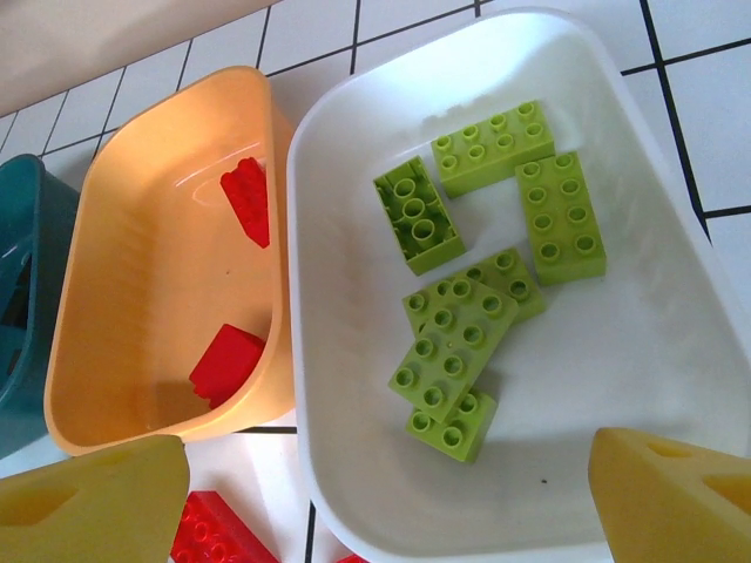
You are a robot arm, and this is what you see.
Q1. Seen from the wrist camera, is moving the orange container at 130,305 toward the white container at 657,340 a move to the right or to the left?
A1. right

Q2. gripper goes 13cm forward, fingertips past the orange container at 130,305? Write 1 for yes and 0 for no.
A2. 0

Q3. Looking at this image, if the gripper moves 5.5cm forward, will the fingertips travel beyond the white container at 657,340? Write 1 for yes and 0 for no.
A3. 0

